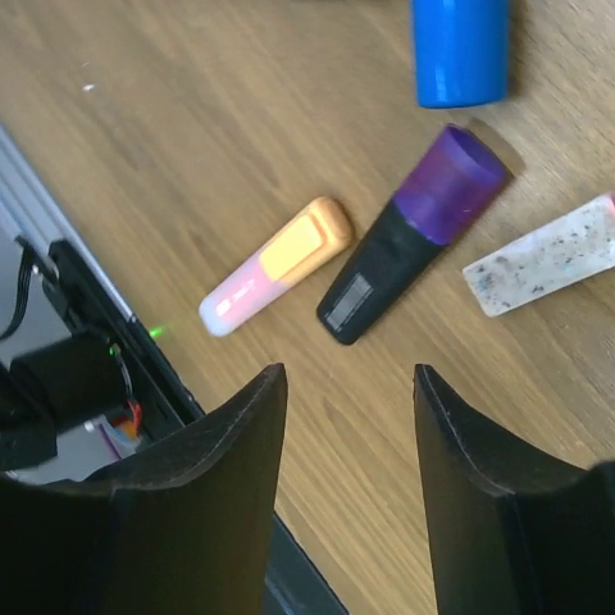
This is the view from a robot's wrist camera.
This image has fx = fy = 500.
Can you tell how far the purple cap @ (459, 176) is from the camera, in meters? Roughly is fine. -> 0.16 meters
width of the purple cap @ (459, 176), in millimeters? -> 35 millimeters
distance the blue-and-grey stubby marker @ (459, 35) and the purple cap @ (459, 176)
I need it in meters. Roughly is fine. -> 0.04 meters
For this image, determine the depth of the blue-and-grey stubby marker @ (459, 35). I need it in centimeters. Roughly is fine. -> 14 centimeters
